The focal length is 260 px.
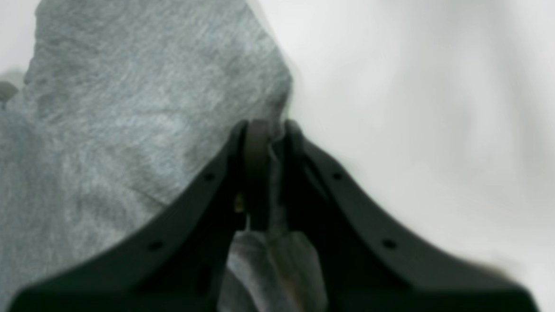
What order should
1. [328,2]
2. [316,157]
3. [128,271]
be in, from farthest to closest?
[328,2] → [316,157] → [128,271]

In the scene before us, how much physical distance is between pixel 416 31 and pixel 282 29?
0.064m

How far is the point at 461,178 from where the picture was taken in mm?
110

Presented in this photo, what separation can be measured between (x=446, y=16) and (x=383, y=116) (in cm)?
4.9

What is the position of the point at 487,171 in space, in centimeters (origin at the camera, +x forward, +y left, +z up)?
(10.6, -8.6, -0.6)

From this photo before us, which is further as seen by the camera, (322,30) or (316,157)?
(322,30)

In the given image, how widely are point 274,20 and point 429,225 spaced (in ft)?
0.410

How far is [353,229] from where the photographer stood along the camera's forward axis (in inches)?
2.53

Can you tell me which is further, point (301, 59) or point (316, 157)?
point (301, 59)

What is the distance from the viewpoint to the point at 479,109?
108 mm

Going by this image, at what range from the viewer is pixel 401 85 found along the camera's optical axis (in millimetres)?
119

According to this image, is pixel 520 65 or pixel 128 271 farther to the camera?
pixel 520 65

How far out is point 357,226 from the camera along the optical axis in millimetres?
64

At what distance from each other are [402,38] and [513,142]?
0.063 metres

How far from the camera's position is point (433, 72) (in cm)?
11.4

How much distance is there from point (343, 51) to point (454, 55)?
0.047 m

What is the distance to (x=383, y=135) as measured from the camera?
0.121 metres

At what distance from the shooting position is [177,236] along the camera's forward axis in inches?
2.40

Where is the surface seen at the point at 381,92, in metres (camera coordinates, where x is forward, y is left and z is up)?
(0.122, -0.048, 0.030)

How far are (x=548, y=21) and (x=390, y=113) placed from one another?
6.7 cm

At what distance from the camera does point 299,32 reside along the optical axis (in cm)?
13.5

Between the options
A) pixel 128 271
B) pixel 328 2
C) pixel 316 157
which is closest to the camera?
pixel 128 271

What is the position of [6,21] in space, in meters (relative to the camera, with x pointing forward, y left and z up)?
(0.210, 0.227, 0.113)
